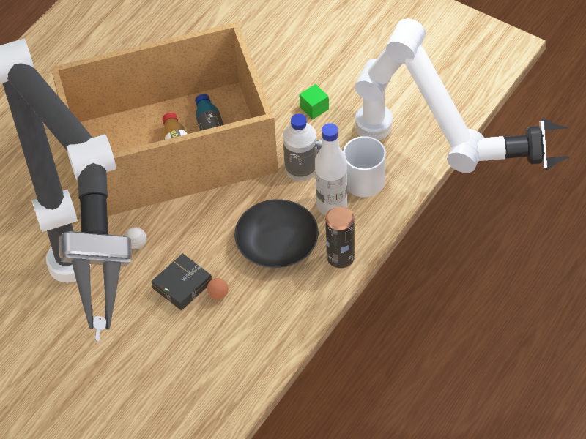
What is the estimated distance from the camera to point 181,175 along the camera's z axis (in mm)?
3008

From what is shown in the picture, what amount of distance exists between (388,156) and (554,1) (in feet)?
5.058

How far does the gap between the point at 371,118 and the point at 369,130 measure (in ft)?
0.086

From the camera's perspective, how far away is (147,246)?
2.995 metres

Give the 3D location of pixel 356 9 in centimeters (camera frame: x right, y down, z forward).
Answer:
(13.6, -45.1, 333.7)

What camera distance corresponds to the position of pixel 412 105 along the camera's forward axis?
3175mm

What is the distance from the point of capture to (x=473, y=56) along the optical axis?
3.246 meters

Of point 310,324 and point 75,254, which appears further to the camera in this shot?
point 310,324

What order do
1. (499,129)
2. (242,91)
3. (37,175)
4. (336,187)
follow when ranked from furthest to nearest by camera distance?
1. (499,129)
2. (242,91)
3. (336,187)
4. (37,175)

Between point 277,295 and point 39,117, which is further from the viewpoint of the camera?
point 277,295

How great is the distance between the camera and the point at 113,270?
2.518 meters

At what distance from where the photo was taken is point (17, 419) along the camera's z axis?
2.785 metres

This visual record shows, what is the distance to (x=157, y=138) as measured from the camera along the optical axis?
3146mm

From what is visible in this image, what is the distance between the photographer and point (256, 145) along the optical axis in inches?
118.15

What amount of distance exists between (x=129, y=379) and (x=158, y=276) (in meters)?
0.212

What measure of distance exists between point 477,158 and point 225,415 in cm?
67.2

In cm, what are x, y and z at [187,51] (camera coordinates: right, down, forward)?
(-21.1, -33.5, 310.5)
